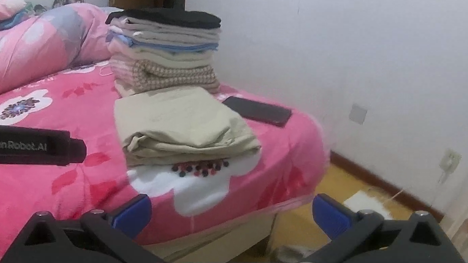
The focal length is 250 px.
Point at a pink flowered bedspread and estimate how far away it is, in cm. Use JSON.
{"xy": [76, 100], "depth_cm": 60.1}
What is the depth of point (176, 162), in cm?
38.1
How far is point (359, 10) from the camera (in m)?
0.953
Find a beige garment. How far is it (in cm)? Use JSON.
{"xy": [220, 133], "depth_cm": 39.6}
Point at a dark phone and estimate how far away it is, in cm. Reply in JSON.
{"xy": [254, 110], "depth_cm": 55.0}
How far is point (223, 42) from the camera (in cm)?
173.5
